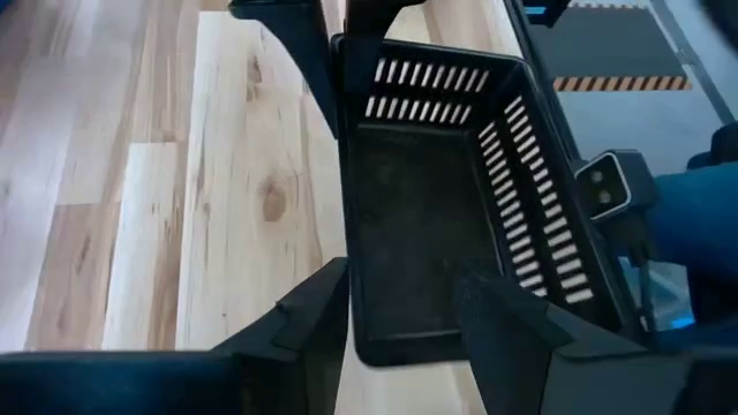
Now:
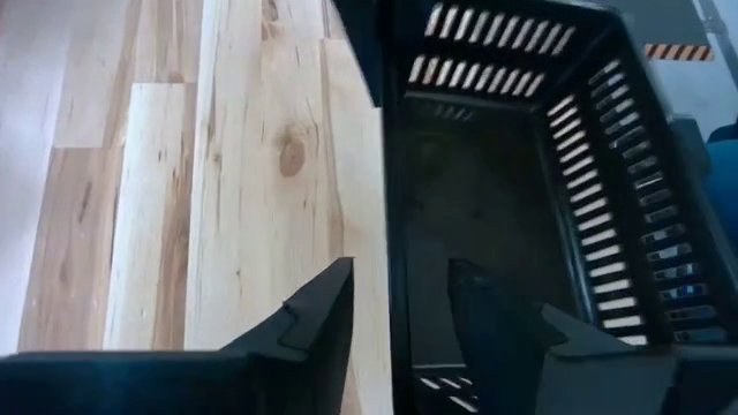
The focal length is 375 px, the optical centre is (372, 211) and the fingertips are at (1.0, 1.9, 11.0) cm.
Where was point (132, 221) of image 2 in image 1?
[126, 271]
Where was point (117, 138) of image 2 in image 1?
[114, 194]
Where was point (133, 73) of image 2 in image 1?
[131, 134]
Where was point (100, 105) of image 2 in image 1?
[101, 164]
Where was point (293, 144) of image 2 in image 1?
[275, 193]
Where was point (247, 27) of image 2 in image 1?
[234, 89]
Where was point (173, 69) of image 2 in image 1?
[167, 130]
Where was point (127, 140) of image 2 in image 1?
[123, 196]
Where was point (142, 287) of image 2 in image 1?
[133, 332]
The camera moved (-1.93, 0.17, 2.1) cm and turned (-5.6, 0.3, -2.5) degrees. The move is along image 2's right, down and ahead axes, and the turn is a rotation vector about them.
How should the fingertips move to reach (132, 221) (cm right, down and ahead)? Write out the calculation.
Match in image 1: (126, 271)
Lens distortion: small
Without the rotation = (126, 271) rotated by (5.6, -0.3, 2.5) degrees = (124, 223)
Shift in x = 124 − 132 = -8 px, too small to triangulate
Depth ≈ 23.8 cm
Right of the camera ≈ -15.4 cm
Down from the camera ≈ 0.7 cm
From the fingertips = (right, down, depth) − fingertips = (-15.4, 0.7, 23.8) − (1.0, 1.9, 11.0) = (-16.4, -1.2, 12.8) cm
Would closing now pinch that exact spot? no
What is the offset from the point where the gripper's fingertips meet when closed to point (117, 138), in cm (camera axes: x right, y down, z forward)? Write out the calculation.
Match in image 1: (114, 194)
Lens distortion: small
Without the rotation = (114, 194) rotated by (5.6, -0.3, 2.5) degrees = (110, 145)
Shift in x = 110 − 117 = -7 px, too small to triangulate
Depth ≈ 25.2 cm
Right of the camera ≈ -17.4 cm
Down from the camera ≈ -4.9 cm
From the fingertips = (right, down, depth) − fingertips = (-17.4, -4.9, 25.2) − (1.0, 1.9, 11.0) = (-18.4, -6.8, 14.2) cm
Would closing now pinch that exact spot? no
